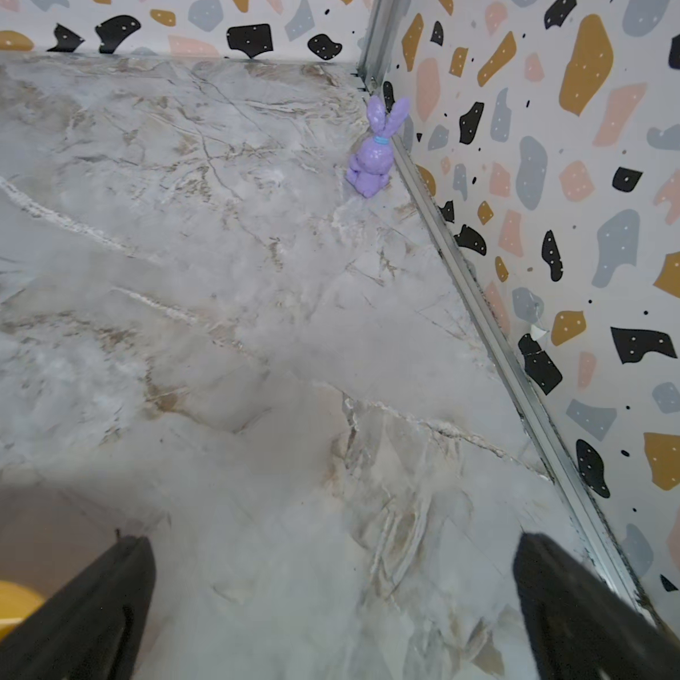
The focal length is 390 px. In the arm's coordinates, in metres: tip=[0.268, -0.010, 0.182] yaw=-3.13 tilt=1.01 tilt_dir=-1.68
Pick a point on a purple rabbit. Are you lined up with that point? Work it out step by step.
Purple rabbit: pixel (372, 162)
Spot straight below the gripper: (288, 569)
Offset right in the image ≈ 0.055 m
Offset up in the image ≈ 0.316 m
Image right, in the arm's axes = (cos(yaw), sin(yaw)) = (cos(-3.13), sin(-3.13)) = (-1.000, -0.012)
Image up, in the arm's axes = (-sin(yaw), cos(yaw)) = (0.012, -1.000)
Move = offset right × image right + offset up × image up = 0.055 × (-1.000, -0.012) + 0.316 × (0.012, -1.000) = (-0.051, -0.317) m
New position = tip + move = (0.268, -0.010) + (-0.051, -0.317) = (0.217, -0.327) m
Length of the move = √((-0.051)² + (-0.317)²) = 0.321 m
Lined up (within 0.02 m)? 0.321 ≥ 0.02, so no
